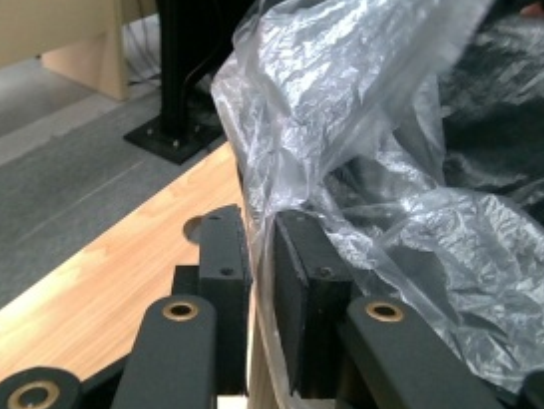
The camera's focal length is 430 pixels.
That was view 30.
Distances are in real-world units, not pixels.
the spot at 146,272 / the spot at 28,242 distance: 1.05 m
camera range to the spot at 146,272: 0.43 m
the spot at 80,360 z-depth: 0.35 m
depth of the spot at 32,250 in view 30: 1.25 m
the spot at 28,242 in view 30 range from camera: 1.27 m
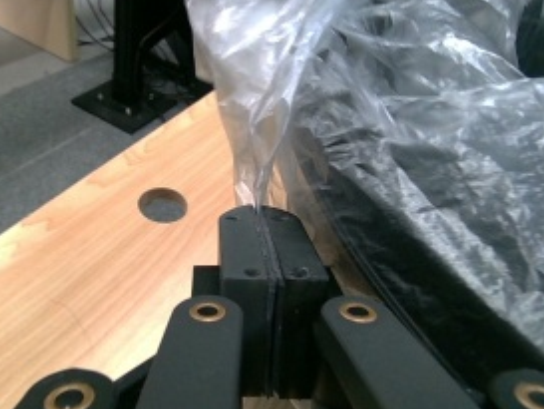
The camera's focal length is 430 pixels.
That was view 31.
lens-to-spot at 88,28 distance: 1.92 m
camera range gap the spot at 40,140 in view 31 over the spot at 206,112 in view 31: 0.84 m
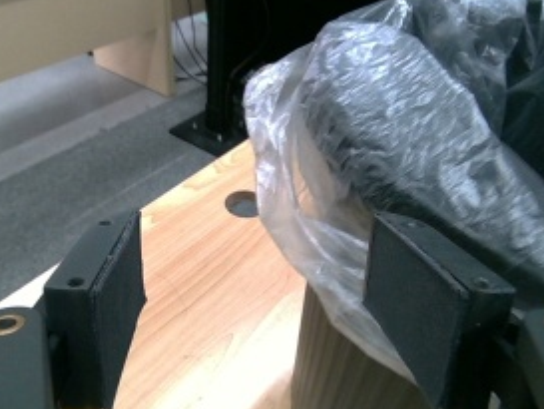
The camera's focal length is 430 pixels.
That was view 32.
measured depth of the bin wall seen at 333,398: 0.24 m
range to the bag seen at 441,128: 0.16 m
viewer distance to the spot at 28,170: 1.56 m
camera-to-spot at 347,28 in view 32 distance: 0.19 m
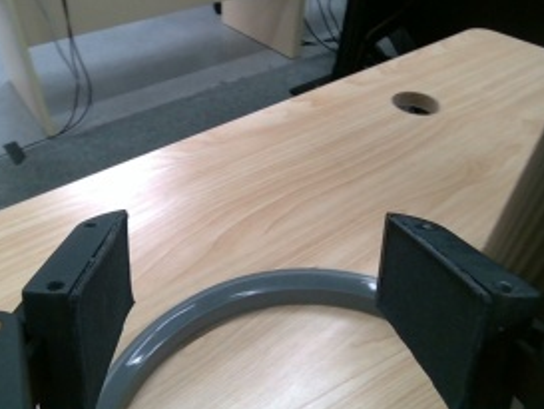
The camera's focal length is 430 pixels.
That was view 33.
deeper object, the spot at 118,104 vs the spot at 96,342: The spot at 118,104
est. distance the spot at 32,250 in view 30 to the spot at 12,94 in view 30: 1.08 m
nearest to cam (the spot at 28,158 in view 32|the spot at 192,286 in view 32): The spot at 192,286 in view 32
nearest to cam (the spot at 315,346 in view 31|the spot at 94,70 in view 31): The spot at 315,346 in view 31
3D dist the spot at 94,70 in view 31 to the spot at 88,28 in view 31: 0.27 m
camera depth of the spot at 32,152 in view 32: 1.65 m
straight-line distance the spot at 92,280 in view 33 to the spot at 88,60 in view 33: 2.22 m
